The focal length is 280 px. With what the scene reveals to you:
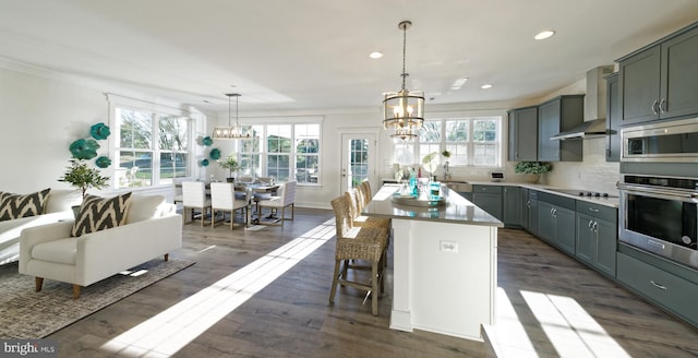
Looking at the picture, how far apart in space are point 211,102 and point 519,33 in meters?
6.19

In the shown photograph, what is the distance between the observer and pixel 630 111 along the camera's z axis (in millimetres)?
2744

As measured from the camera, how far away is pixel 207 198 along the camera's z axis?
17.2 feet

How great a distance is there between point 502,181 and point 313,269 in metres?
4.66

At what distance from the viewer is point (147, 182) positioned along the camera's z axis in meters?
6.09

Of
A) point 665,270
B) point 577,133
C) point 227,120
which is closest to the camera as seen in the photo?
point 665,270

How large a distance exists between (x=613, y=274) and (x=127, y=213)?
5.21 m

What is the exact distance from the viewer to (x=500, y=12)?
8.05 ft

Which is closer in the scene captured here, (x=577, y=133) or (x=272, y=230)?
(x=577, y=133)

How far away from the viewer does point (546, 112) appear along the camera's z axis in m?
4.75

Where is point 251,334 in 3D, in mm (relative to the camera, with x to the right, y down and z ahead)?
(-714, 1137, 2027)

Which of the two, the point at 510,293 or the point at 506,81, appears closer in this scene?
the point at 510,293

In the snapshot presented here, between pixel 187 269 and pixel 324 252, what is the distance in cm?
164

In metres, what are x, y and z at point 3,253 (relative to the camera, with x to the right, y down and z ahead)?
(-3.55, 0.77, 2.85)

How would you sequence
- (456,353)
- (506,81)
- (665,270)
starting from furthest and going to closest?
(506,81)
(665,270)
(456,353)

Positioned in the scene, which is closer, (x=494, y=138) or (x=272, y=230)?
(x=272, y=230)

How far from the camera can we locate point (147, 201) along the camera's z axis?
3148 millimetres

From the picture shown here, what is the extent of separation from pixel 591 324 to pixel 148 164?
24.9 feet

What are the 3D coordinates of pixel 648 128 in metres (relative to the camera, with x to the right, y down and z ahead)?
(2.70, -0.46, 2.50)

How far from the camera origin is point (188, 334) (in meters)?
2.02

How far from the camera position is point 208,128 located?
7.51m

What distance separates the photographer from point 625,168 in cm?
279

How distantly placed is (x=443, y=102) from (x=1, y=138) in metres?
7.29
